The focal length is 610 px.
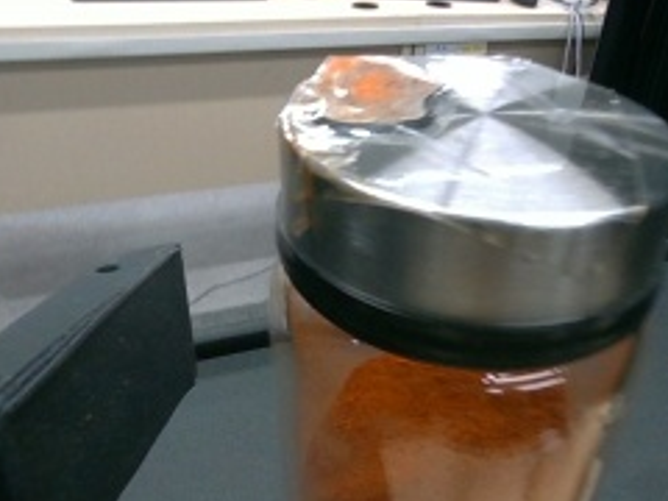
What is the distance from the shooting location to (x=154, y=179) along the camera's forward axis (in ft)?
5.163

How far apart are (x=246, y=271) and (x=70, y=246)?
1.868 ft

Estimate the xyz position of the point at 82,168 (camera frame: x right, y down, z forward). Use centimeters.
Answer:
(-58.5, -19.7, 152.8)

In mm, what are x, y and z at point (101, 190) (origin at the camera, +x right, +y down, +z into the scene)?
(-553, -148, 1566)

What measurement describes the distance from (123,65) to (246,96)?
0.883 ft

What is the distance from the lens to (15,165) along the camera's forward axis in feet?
4.910

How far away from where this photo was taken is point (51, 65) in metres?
1.385

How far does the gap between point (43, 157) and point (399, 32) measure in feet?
2.886

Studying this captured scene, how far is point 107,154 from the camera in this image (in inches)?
59.75

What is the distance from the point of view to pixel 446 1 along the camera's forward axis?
161.5 cm

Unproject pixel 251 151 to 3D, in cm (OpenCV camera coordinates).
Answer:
(-20.1, -25.2, 157.3)

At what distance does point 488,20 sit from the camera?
58.96 inches

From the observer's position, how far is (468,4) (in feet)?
5.243

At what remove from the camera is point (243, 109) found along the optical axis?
150.9 centimetres

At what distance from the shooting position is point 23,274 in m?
1.908
